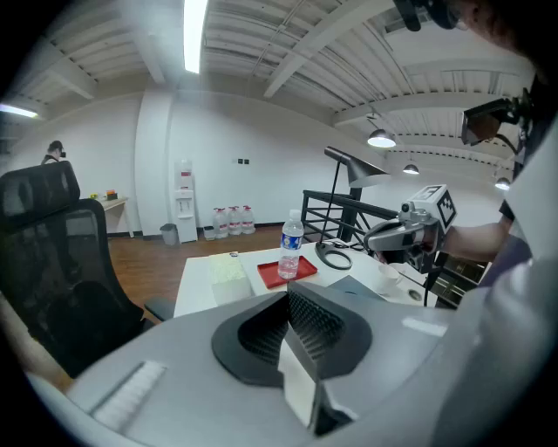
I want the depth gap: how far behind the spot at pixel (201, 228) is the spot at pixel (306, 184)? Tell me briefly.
About 0.74 m further away.

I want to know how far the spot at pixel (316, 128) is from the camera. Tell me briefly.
Maybe 2.74 m.

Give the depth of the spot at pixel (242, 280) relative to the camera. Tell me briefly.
0.30 m, roughly.

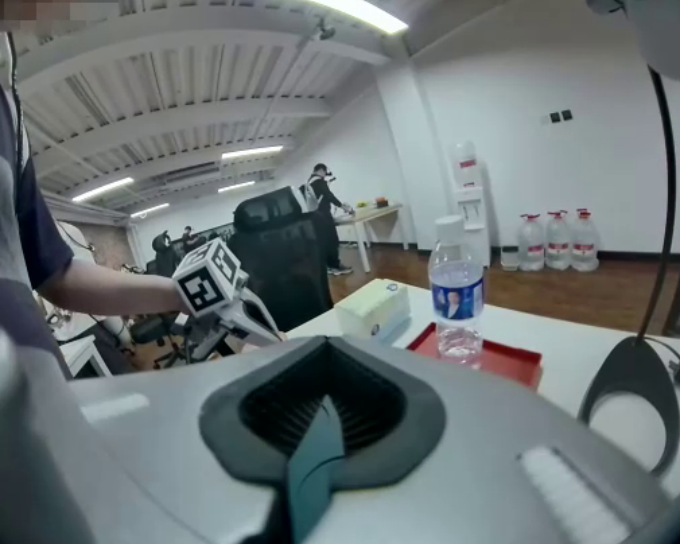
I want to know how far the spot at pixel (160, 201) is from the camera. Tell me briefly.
Maybe 3.70 m.

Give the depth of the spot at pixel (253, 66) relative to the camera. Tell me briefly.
1.59 m, roughly.

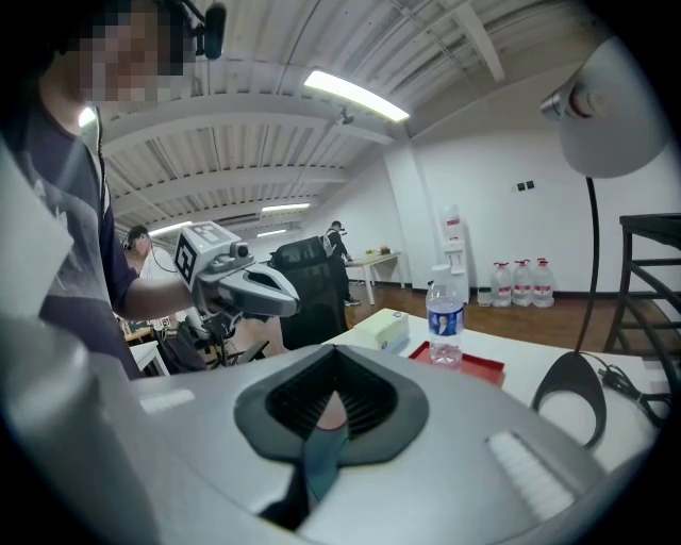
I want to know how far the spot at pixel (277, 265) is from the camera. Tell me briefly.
Maybe 1.01 m.

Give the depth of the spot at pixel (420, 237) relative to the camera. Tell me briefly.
2.40 m, roughly.

